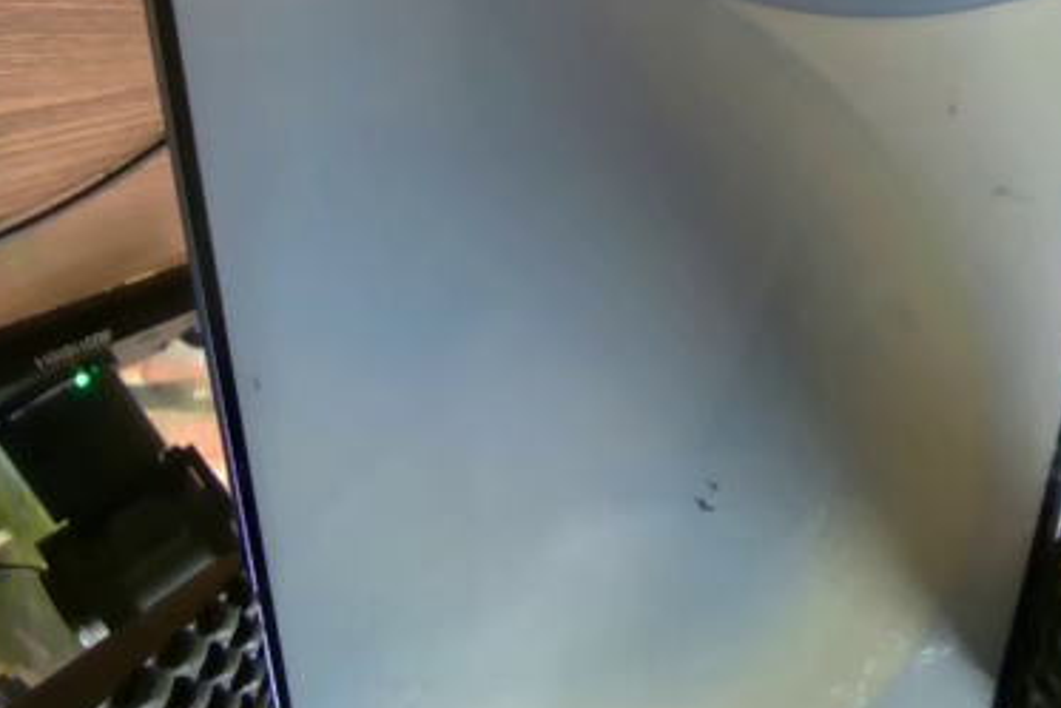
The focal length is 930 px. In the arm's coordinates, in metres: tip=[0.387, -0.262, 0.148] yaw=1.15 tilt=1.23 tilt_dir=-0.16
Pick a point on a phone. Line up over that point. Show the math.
Phone: at (669, 49)
Spot straight below the gripper: (596, 604)
Gap right in the picture ≈ 0.034 m
Gap up in the picture ≈ 0.025 m
Picture right, in the arm's axes = (cos(yaw), sin(yaw)) = (cos(1.15), sin(1.15)) = (0.408, 0.913)
Picture up, in the arm's axes = (-sin(yaw), cos(yaw)) = (-0.913, 0.408)
Move = gap right × picture right + gap up × picture up = 0.034 × (0.408, 0.913) + 0.025 × (-0.913, 0.408) = (-0.009, 0.041) m
Target = tip + move = (0.387, -0.262) + (-0.009, 0.041) = (0.378, -0.221) m
Length of the move = √((-0.009)² + 0.041²) = 0.042 m
Lined up already (within 0.02 m)? 0.042 ≥ 0.02, so no
